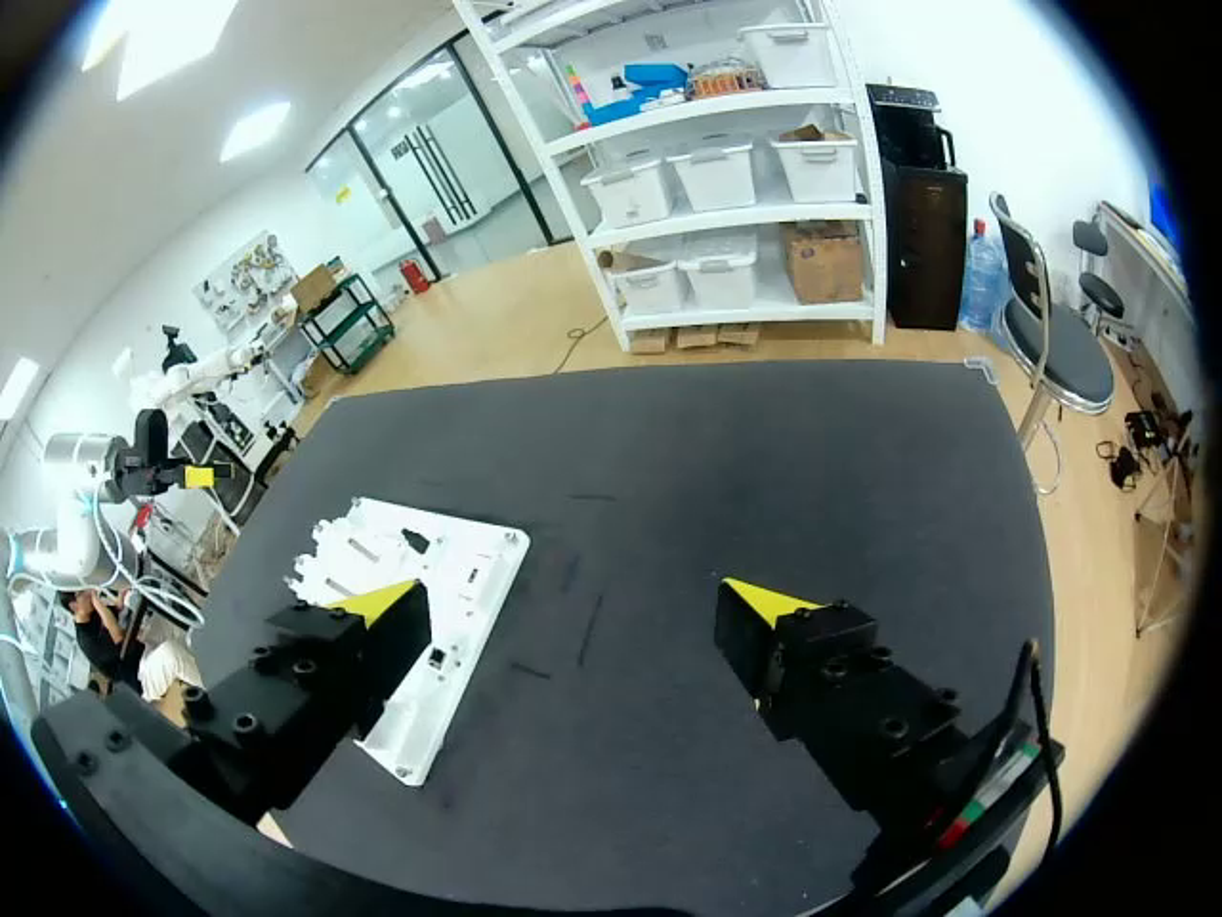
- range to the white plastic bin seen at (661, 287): 1.408 m
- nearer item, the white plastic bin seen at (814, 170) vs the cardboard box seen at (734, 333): the white plastic bin
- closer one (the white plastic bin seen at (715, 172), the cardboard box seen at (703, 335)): the white plastic bin
